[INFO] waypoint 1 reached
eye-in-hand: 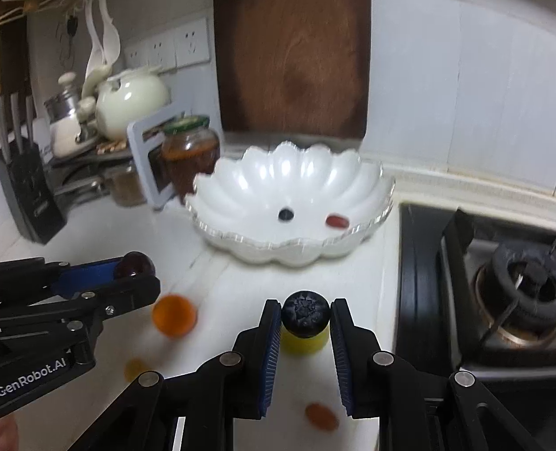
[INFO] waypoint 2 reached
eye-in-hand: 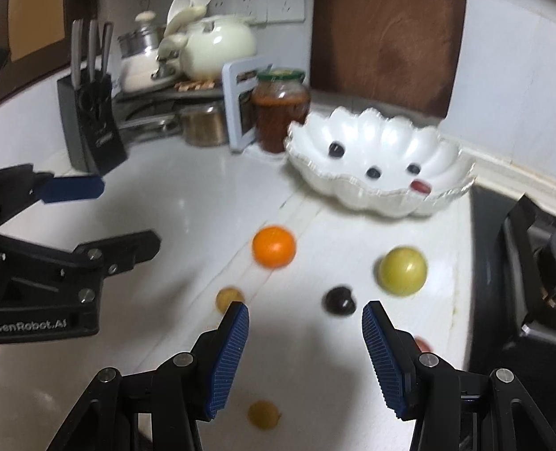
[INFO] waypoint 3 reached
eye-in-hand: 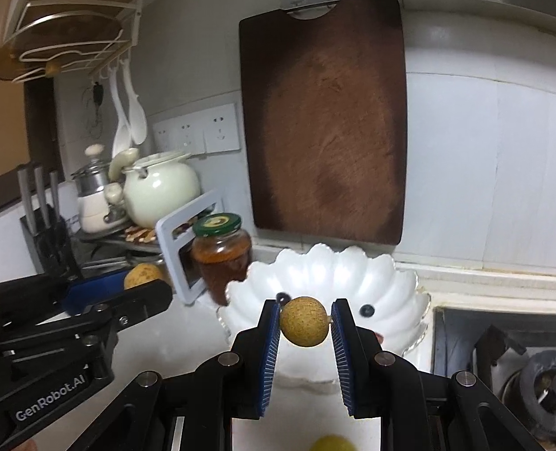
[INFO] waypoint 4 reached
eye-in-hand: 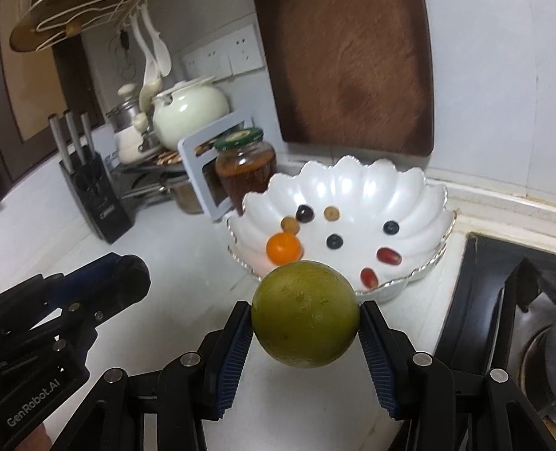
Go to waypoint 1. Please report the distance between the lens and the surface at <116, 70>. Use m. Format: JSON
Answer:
{"estimate_m": 0.522}
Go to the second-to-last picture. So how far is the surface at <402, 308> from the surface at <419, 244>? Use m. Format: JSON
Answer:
{"estimate_m": 0.121}
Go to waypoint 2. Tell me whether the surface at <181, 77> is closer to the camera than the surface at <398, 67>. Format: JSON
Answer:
{"estimate": false}
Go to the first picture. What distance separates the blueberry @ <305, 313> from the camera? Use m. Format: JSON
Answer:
{"estimate_m": 0.115}
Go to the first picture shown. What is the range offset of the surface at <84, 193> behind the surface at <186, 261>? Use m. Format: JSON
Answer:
{"estimate_m": 0.242}
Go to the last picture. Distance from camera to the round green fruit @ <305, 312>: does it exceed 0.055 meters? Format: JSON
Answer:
{"estimate": true}
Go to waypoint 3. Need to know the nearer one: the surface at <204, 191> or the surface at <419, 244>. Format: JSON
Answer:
{"estimate": "surface at <419, 244>"}
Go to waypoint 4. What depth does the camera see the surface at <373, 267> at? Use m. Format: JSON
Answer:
{"estimate_m": 0.307}
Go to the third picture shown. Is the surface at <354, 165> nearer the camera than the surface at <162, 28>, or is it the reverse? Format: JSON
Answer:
{"estimate": "surface at <354, 165>"}
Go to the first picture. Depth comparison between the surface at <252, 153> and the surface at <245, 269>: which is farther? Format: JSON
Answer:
{"estimate": "surface at <252, 153>"}
